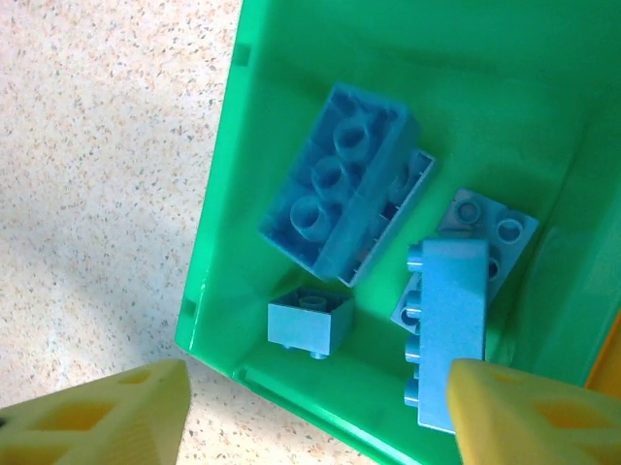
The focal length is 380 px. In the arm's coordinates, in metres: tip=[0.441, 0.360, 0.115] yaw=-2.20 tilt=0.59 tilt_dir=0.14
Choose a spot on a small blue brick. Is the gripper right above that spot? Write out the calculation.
Small blue brick: at (449, 309)
Spot straight below the gripper: (395, 305)
Offset right in the picture ≈ 0.027 m
Offset up in the picture ≈ 0.009 m
Picture right, in the arm's axes = (cos(yaw), sin(yaw)) = (cos(-2.20), sin(-2.20)) = (-0.589, -0.808)
Picture up, in the arm's axes = (-sin(yaw), cos(yaw)) = (0.808, -0.589)
Move = offset right × picture right + offset up × picture up = 0.027 × (-0.589, -0.808) + 0.009 × (0.808, -0.589) = (-0.009, -0.027) m
Goal = tip + move = (0.441, 0.360) + (-0.009, -0.027) = (0.432, 0.333) m
Length of the move = √((-0.009)² + (-0.027)²) = 0.028 m
Lined up (within 0.02 m)? 0.028 ≥ 0.02, so no
